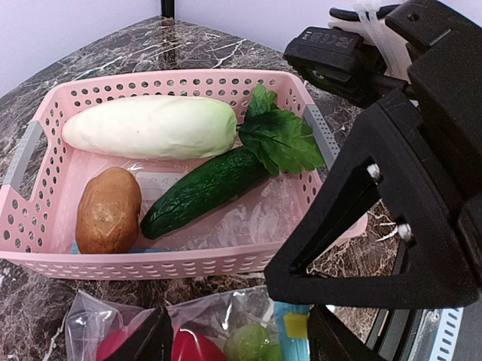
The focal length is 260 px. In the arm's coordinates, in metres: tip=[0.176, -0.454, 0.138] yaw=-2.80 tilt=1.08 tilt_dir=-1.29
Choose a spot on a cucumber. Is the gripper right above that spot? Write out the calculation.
Cucumber: pixel (203, 192)
Where the gripper would land: (223, 335)
Error right in the picture ≈ -0.022 m
Error up in the picture ≈ 0.120 m
Picture right, in the arm's axes = (cos(yaw), sin(yaw)) = (cos(-2.80), sin(-2.80)) = (-0.942, -0.335)
Picture up, in the arm's axes = (-sin(yaw), cos(yaw)) = (0.335, -0.942)
Move = error right × picture right + error up × picture up = -0.022 × (-0.942, -0.335) + 0.120 × (0.335, -0.942) = (0.061, -0.106) m
Target = tip + move = (0.176, -0.454) + (0.061, -0.106) = (0.237, -0.560) m
Length of the move = √(0.061² + (-0.106)²) = 0.122 m
Lined up (within 0.02 m)? 0.122 ≥ 0.02, so no
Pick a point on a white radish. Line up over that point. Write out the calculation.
White radish: pixel (151, 126)
Where the gripper would land: (223, 335)
Error right in the picture ≈ -0.075 m
Error up in the picture ≈ 0.166 m
Picture right, in the arm's axes = (cos(yaw), sin(yaw)) = (cos(-2.80), sin(-2.80)) = (-0.942, -0.335)
Picture up, in the arm's axes = (-sin(yaw), cos(yaw)) = (0.335, -0.942)
Move = error right × picture right + error up × picture up = -0.075 × (-0.942, -0.335) + 0.166 × (0.335, -0.942) = (0.126, -0.131) m
Target = tip + move = (0.176, -0.454) + (0.126, -0.131) = (0.302, -0.585) m
Length of the move = √(0.126² + (-0.131)²) = 0.182 m
Lined up before the move (within 0.02 m)? 0.182 ≥ 0.02, so no
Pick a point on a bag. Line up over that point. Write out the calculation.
Bag: pixel (218, 317)
Where the gripper would land: (223, 335)
Error right in the picture ≈ -0.005 m
Error up in the picture ≈ 0.017 m
Picture right, in the arm's axes = (cos(yaw), sin(yaw)) = (cos(-2.80), sin(-2.80)) = (-0.942, -0.335)
Picture up, in the arm's axes = (-sin(yaw), cos(yaw)) = (0.335, -0.942)
Move = error right × picture right + error up × picture up = -0.005 × (-0.942, -0.335) + 0.017 × (0.335, -0.942) = (0.010, -0.014) m
Target = tip + move = (0.176, -0.454) + (0.010, -0.014) = (0.186, -0.468) m
Length of the move = √(0.010² + (-0.014)²) = 0.017 m
Lined up before the move (within 0.02 m)? 0.017 < 0.02, so yes
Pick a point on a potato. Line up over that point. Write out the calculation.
Potato: pixel (108, 209)
Where the gripper would land: (223, 335)
Error right in the picture ≈ -0.095 m
Error up in the picture ≈ 0.082 m
Picture right, in the arm's axes = (cos(yaw), sin(yaw)) = (cos(-2.80), sin(-2.80)) = (-0.942, -0.335)
Picture up, in the arm's axes = (-sin(yaw), cos(yaw)) = (0.335, -0.942)
Move = error right × picture right + error up × picture up = -0.095 × (-0.942, -0.335) + 0.082 × (0.335, -0.942) = (0.117, -0.045) m
Target = tip + move = (0.176, -0.454) + (0.117, -0.045) = (0.293, -0.499) m
Length of the move = √(0.117² + (-0.045)²) = 0.125 m
Lined up before the move (within 0.02 m)? 0.125 ≥ 0.02, so no
